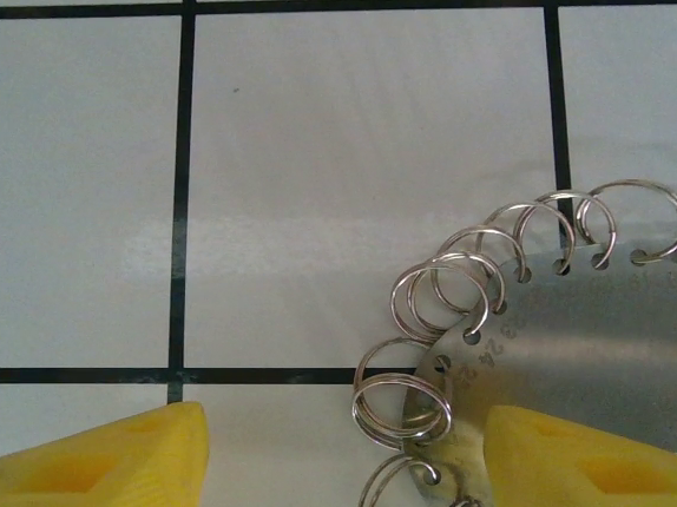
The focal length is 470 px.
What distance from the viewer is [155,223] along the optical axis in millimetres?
123

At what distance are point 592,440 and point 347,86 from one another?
0.099 metres

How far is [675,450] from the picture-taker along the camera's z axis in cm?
11.0

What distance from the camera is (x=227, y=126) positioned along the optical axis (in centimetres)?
12.5

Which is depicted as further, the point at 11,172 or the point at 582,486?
the point at 11,172

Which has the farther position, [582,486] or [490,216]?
[490,216]

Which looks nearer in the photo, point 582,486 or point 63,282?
point 582,486

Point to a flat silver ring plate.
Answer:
(600, 337)

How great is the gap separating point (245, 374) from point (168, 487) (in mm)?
43

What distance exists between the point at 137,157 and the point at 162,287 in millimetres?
36

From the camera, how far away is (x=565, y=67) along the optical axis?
125 mm

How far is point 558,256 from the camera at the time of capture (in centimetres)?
11.8

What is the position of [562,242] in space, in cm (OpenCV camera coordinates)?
(5.7, -0.3, 11.8)

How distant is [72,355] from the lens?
0.389 feet

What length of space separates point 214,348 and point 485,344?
68 millimetres

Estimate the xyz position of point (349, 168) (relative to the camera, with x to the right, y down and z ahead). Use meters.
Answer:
(0.003, -0.022, 0.123)

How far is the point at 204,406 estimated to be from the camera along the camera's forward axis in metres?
0.116

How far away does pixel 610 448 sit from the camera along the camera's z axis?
0.236 feet
